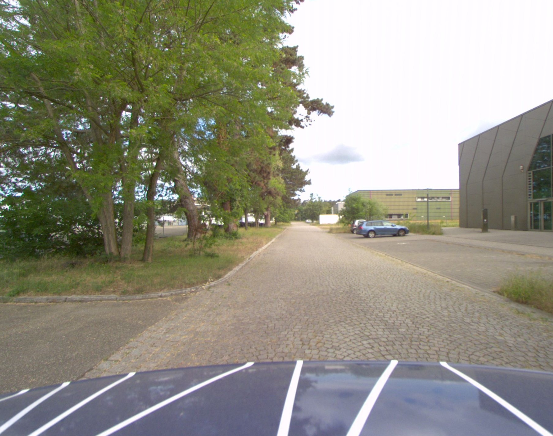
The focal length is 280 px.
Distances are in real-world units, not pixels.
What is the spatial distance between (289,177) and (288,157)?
12.3 feet

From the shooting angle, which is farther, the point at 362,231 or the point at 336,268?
the point at 362,231

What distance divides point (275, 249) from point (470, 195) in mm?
25418

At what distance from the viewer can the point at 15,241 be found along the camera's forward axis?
29.5ft

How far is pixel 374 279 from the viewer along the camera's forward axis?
7568mm

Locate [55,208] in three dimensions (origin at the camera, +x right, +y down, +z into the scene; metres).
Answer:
(-7.12, -0.31, 9.83)

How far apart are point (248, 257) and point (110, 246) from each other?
4.99m

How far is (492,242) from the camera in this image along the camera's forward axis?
51.5ft

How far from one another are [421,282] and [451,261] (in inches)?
180

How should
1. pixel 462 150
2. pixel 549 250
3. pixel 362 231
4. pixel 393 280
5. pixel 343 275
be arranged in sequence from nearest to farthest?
pixel 393 280
pixel 343 275
pixel 549 250
pixel 362 231
pixel 462 150

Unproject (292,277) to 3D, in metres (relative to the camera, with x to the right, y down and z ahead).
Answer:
(0.52, 1.76, 8.30)

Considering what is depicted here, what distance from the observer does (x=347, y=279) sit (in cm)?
760

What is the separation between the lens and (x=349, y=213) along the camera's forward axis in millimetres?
34264

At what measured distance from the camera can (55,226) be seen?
887 cm

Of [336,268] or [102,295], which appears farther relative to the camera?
[336,268]

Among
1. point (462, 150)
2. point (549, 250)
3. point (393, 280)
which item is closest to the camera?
point (393, 280)

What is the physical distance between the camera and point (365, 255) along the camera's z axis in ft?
41.6

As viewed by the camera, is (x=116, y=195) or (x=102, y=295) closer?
(x=116, y=195)

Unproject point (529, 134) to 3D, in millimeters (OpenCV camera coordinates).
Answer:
(20787, -6827, 21169)

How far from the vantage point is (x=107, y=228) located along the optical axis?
8.69 metres

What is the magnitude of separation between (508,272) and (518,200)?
19.9 metres

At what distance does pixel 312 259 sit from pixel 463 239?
13696mm

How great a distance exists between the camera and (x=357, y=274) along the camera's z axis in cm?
823
